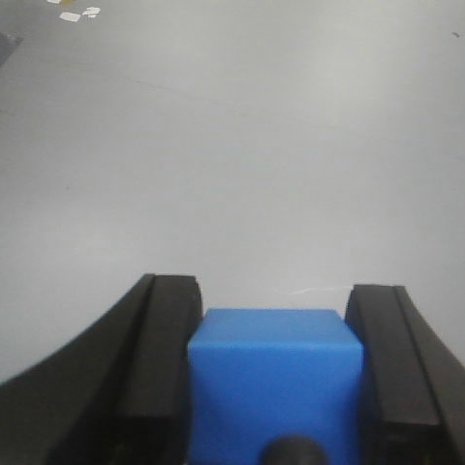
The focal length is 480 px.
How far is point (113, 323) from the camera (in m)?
0.10
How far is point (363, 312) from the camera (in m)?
0.10
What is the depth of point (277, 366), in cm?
9.4
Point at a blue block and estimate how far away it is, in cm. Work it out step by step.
Location: (274, 388)
Endpoints: (191, 387), (359, 387)
Size in pixels = 359 − 191 = 168 px
Real size ≈ 3.3 cm
Distance = focal length × real size ÷ size in pixels = 480 × 3.3 ÷ 168 = 9.4 cm
